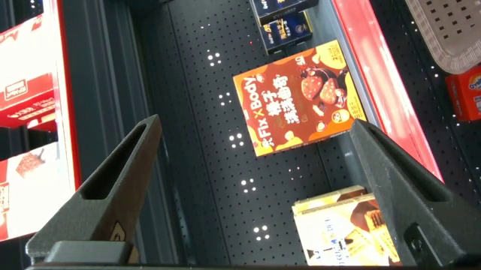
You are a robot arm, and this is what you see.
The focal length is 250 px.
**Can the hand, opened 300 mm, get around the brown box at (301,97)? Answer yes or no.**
Yes

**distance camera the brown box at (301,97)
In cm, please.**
37.2 cm

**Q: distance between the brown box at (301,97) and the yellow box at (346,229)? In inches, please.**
8.1 in

